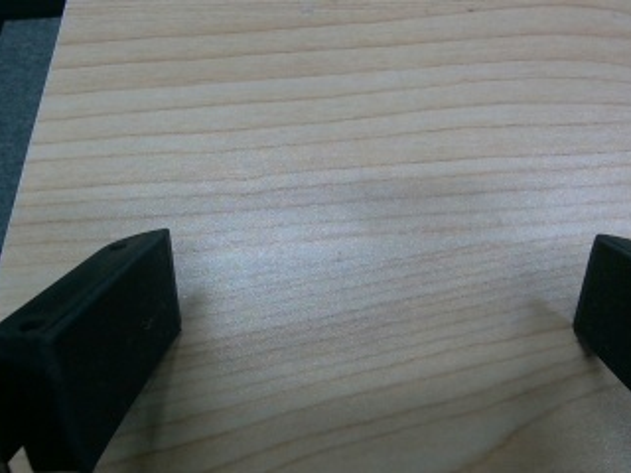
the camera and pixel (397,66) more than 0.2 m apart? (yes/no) no
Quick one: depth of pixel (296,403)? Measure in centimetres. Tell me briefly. The distance between the lens and pixel (296,403) is 9.4 cm.
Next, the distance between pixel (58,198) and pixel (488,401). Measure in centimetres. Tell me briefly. The Euclidean distance from pixel (58,198) to pixel (488,401) measures 12.1 cm.
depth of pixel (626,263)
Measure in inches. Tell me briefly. From the viewpoint of this photo, pixel (626,263) is 2.9 in away.
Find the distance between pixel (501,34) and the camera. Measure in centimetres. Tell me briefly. Pixel (501,34) appears at a camera distance of 13.6 cm.
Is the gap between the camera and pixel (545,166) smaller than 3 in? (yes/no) no
